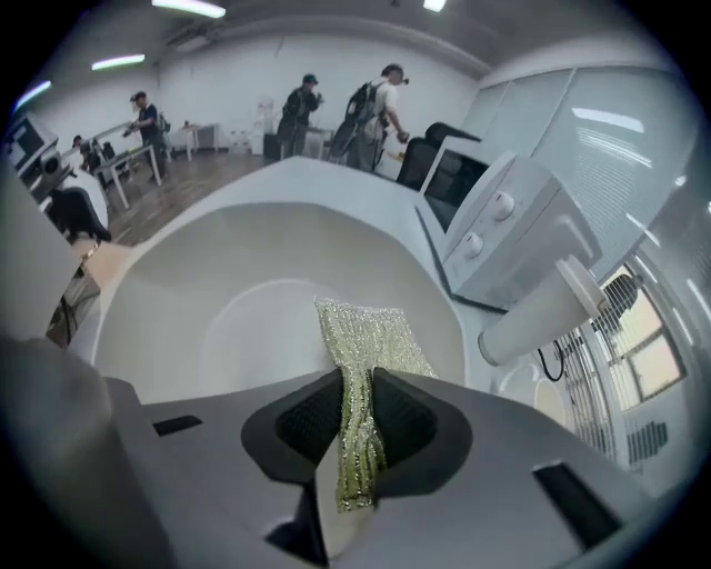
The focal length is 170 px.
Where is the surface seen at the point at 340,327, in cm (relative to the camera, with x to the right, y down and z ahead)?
(-1.4, 2.9, 11.1)

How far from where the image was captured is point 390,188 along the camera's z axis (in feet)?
2.097

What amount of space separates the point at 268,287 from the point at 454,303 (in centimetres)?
29.8

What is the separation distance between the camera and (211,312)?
0.154m

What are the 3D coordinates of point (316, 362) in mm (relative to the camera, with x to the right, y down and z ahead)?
(-46, 80, 162)

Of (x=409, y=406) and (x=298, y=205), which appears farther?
(x=298, y=205)

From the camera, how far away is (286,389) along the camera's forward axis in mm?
69

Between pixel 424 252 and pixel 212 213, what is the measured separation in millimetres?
387

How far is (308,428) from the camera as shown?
0.064 m

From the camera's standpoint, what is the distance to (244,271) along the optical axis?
193mm

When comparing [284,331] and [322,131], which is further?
[322,131]

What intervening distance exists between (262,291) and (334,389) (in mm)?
161

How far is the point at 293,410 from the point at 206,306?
17.9cm

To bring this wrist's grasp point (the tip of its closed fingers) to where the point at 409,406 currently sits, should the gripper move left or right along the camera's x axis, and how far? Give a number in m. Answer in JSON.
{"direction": "right", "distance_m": 0.030}

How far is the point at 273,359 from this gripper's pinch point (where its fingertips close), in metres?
0.096

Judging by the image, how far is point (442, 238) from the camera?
0.327 m

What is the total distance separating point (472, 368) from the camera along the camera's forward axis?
0.663 feet

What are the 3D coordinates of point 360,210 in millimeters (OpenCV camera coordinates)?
(-1, -198, 427)

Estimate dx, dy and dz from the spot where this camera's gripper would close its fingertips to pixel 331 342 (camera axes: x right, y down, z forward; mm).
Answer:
(-12, -15, 1)

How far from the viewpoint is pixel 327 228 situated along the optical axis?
0.686 ft

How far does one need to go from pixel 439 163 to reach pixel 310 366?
567 mm

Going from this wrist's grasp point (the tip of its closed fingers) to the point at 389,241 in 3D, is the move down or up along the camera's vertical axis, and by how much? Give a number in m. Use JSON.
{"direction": "up", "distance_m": 0.101}

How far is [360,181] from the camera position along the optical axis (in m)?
0.609

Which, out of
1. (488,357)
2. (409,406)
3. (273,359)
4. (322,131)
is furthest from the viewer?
(322,131)

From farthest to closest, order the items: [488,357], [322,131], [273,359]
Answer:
[322,131], [488,357], [273,359]

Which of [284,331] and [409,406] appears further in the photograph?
[284,331]

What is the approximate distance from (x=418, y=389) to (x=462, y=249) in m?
0.259
